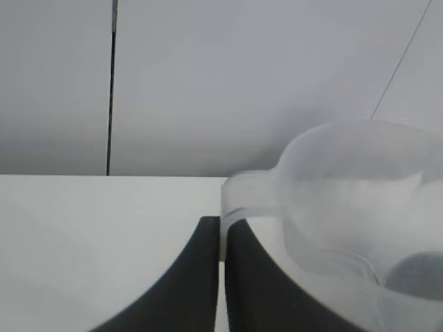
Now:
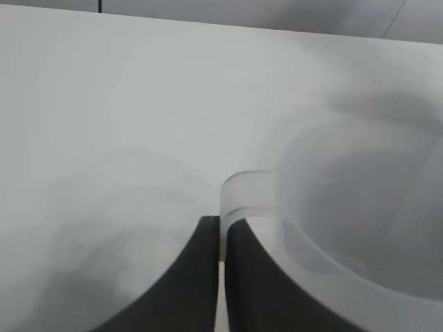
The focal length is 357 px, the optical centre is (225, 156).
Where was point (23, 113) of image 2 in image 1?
[42, 277]
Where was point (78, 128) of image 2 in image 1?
[83, 290]
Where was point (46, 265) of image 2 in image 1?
out of view
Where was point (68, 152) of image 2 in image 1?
[75, 313]
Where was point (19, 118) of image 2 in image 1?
[39, 282]
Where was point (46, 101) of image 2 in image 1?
[60, 264]
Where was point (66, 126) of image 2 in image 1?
[74, 287]
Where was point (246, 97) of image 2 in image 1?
hidden
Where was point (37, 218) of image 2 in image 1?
out of view
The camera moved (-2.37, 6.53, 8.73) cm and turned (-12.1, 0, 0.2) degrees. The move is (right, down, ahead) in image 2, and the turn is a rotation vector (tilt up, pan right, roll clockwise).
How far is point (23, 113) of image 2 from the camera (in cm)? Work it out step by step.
Same point in image 1: (42, 277)
Lens distortion: small
With the camera's turn undone = (42, 277) rotated by (12.1, 0, -0.2) degrees = (51, 198)
Disparity in y = 198 - 113 = 85 px
Pixels from centre = 198 - 156 = 42 px
Depth = (focal length * move down - pixels from centre * move ahead) / disparity = (357 * 6.53 - 42 * 8.73) / 85 = (2331.21 - 366.66) / 85 = 1964.55 / 85 = 23.1 cm
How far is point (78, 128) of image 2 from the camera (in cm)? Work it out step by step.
Same point in image 1: (83, 290)
Lens distortion: small
With the camera's turn undone = (83, 290) rotated by (12.1, 0, -0.2) degrees = (91, 210)
Disparity in y = 210 - 128 = 82 px
Pixels from centre = 210 - 156 = 54 px
Depth = (focal length * move down - pixels from centre * move ahead) / disparity = (357 * 6.53 - 54 * 8.73) / 82 = (2331.21 - 471.42) / 82 = 1859.79 / 82 = 22.7 cm
